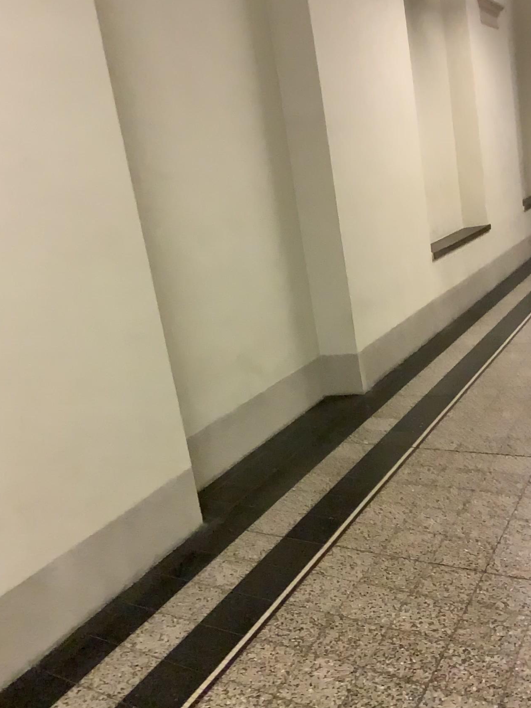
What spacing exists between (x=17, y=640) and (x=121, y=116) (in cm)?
224

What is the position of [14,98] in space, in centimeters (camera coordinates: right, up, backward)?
(-87, 89, -228)

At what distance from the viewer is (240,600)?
2505 millimetres

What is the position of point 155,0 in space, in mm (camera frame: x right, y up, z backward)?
(-542, 1745, -3248)

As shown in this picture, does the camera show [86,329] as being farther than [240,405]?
No

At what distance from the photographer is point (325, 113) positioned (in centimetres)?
421

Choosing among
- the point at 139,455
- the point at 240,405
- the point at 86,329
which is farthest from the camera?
the point at 240,405

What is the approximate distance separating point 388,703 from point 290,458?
1878mm

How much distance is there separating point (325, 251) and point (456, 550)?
236cm

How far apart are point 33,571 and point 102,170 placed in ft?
5.03

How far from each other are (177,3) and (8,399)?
90.9 inches

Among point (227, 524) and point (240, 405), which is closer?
point (227, 524)

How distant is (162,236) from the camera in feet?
10.9

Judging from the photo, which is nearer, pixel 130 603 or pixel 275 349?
pixel 130 603

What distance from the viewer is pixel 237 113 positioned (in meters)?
3.88

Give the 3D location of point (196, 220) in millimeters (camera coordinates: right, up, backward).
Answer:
(-368, 715, -3547)

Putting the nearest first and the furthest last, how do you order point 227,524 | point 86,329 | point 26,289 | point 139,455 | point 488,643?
point 488,643
point 26,289
point 86,329
point 139,455
point 227,524

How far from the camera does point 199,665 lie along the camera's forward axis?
218 cm

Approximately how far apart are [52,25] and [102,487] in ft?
5.74

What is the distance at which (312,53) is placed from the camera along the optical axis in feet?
13.5

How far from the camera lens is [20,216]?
7.56ft

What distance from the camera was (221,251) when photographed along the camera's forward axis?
3.73 metres

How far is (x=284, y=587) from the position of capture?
2540 millimetres
